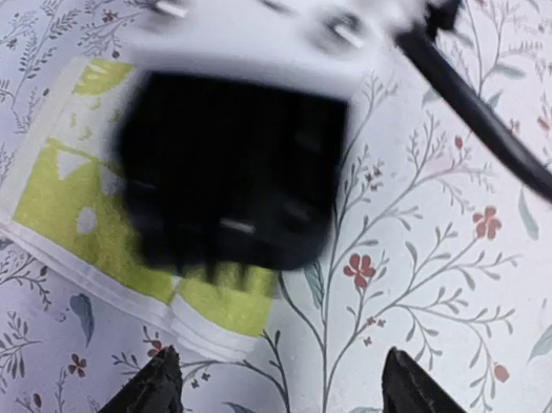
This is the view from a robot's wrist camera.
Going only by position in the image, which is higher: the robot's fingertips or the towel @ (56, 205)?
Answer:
the towel @ (56, 205)
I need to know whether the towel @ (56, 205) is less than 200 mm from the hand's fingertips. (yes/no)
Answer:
yes
